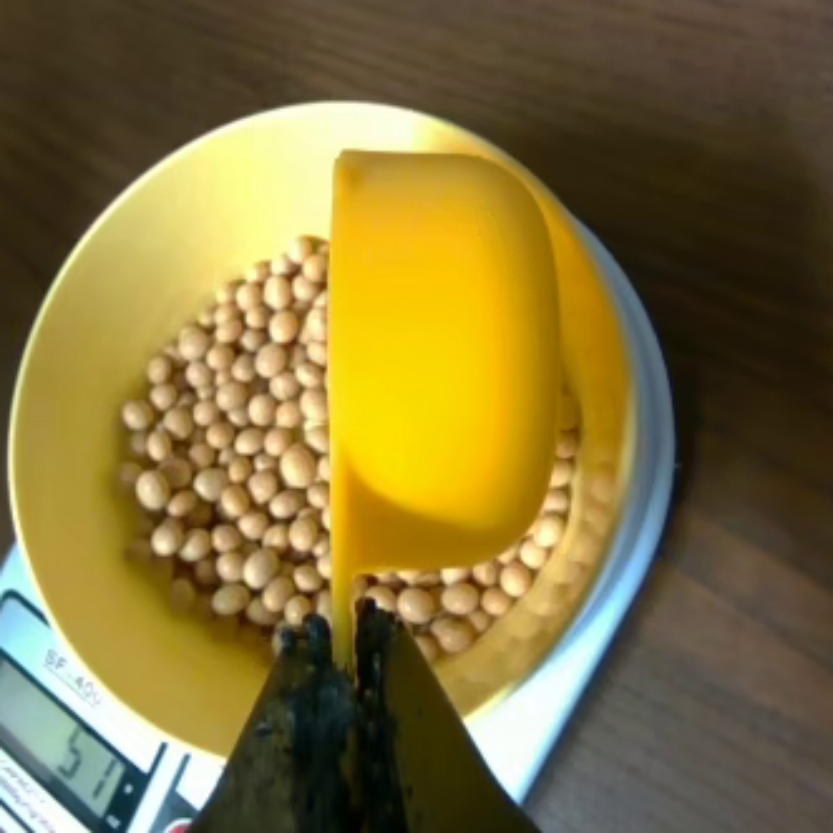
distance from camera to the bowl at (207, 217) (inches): 7.0
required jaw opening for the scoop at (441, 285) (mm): 31
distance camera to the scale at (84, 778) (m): 0.222
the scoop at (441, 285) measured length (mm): 59
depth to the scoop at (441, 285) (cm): 10.8
